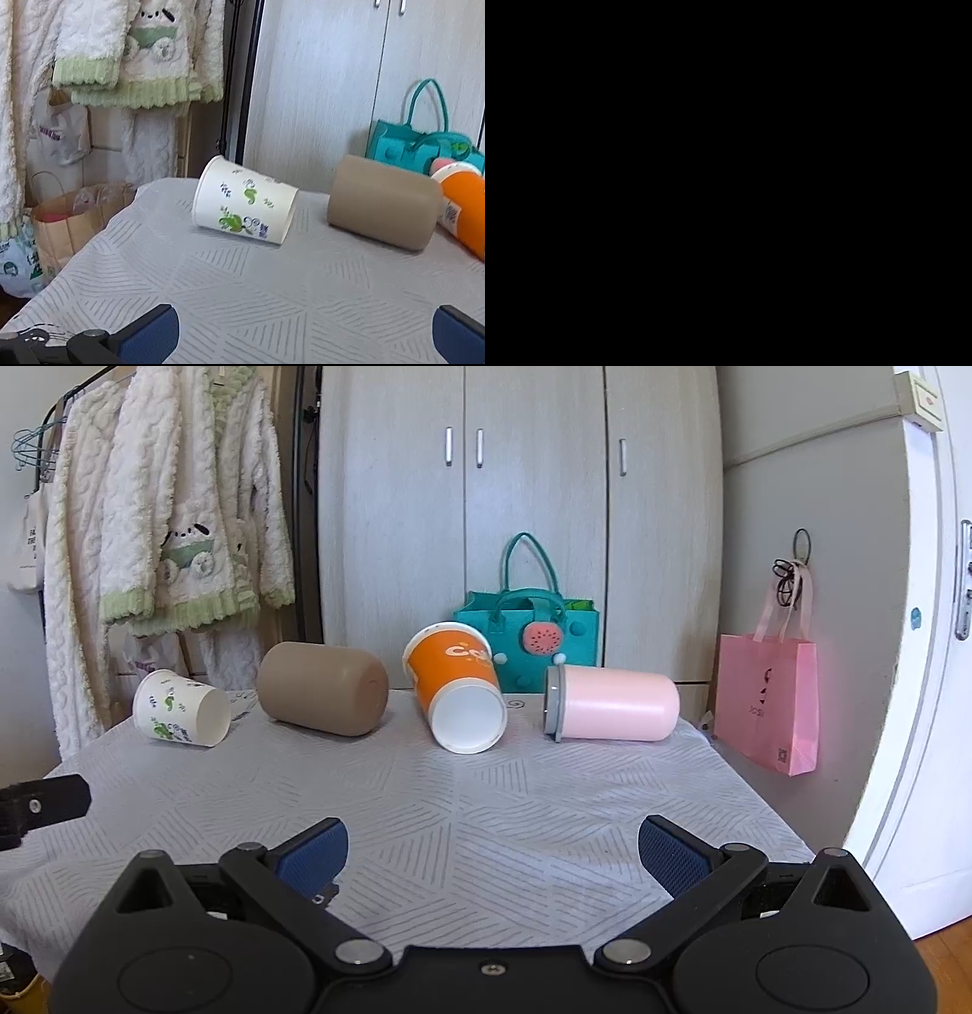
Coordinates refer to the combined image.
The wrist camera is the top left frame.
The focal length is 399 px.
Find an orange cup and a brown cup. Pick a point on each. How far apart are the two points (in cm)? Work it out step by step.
Orange cup: pixel (483, 222), depth: about 37.4 cm
Brown cup: pixel (382, 210), depth: about 37.0 cm
Difference across the image: about 10.9 cm
Depth difference = 37.4 - 37.0 = 0.4 cm
Straight-line distance = sqrt(difference across the image^2 + depth difference^2) = sqrt(10.9^2 + 0.4^2) = 10.9 cm
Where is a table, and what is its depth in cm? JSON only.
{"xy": [296, 313], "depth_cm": 26.0}
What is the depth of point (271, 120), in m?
1.050
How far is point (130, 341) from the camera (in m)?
0.101
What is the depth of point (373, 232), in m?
0.381
